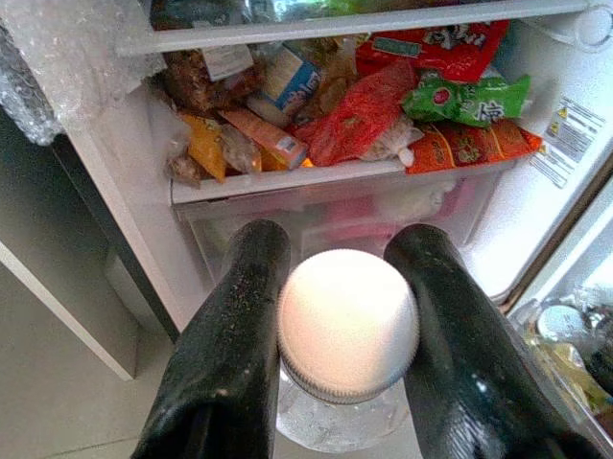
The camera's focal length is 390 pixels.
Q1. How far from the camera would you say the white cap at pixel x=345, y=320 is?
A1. roughly 2.9 inches

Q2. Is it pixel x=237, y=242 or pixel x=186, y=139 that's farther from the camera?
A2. pixel x=186, y=139

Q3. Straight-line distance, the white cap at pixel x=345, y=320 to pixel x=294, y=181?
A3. roughly 20.0 inches

